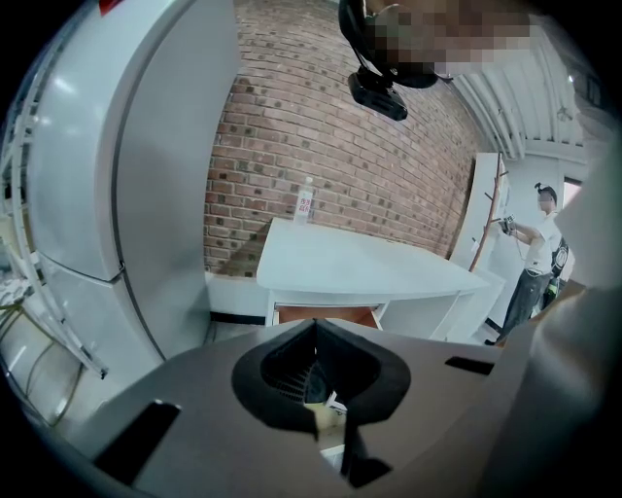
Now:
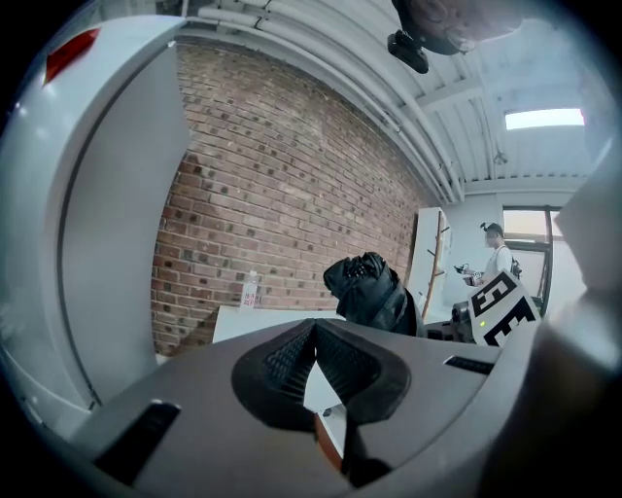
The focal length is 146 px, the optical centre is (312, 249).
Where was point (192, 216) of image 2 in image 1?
[247, 129]
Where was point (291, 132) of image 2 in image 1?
[338, 55]
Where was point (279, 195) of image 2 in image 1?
[333, 110]
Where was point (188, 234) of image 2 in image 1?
[243, 146]
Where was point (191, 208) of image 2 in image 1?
[246, 122]
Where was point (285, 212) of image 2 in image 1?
[339, 126]
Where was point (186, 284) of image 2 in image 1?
[240, 195]
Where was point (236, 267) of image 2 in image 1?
[291, 178]
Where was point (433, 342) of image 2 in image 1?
on the gripper
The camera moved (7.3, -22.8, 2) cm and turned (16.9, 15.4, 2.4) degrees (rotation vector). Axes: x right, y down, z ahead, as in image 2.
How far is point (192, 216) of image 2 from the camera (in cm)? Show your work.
In image 1: (247, 129)
Lens distortion: too large to triangulate
Depth by eye ≈ 56.0 cm
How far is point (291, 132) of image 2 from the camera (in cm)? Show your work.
In image 1: (338, 55)
Lens distortion: too large to triangulate
Depth by eye ≈ 74.5 cm
